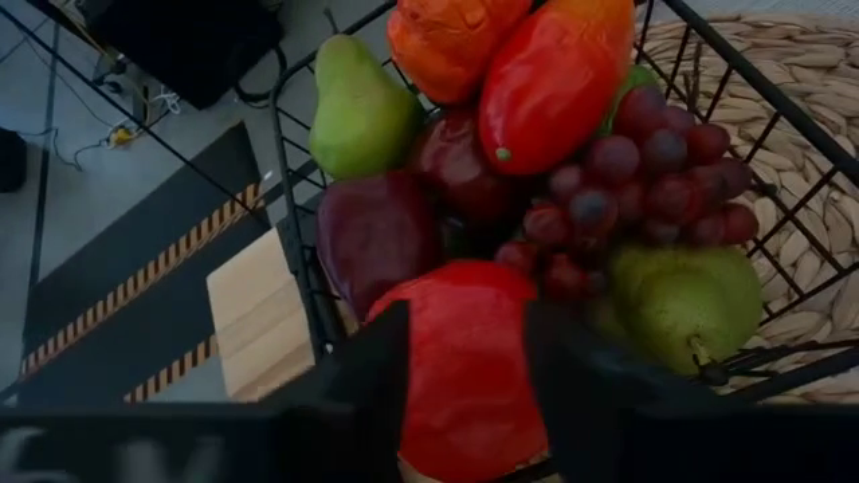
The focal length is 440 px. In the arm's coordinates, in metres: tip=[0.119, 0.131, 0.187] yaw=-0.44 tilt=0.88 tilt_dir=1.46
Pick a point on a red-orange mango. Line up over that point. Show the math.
Red-orange mango: at (550, 73)
Where the gripper would land: (563, 407)
Gap right in the picture ≈ 0.029 m, after correcting for the viewing angle (in raw pixels, the point is left of the landing spot)
Gap up in the picture ≈ 0.108 m
Picture right, in the arm's axes = (cos(yaw), sin(yaw)) = (cos(-0.44), sin(-0.44)) = (0.905, -0.426)
Picture up, in the arm's axes = (-sin(yaw), cos(yaw)) = (0.426, 0.905)
Move = gap right × picture right + gap up × picture up = 0.029 × (0.905, -0.426) + 0.108 × (0.426, 0.905) = (0.072, 0.085) m
Target = tip + move = (0.119, 0.131) + (0.072, 0.085) = (0.191, 0.216) m
Distance to move = √(0.072² + 0.085²) = 0.111 m
Lined up already (within 0.02 m)? 0.111 ≥ 0.02, so no
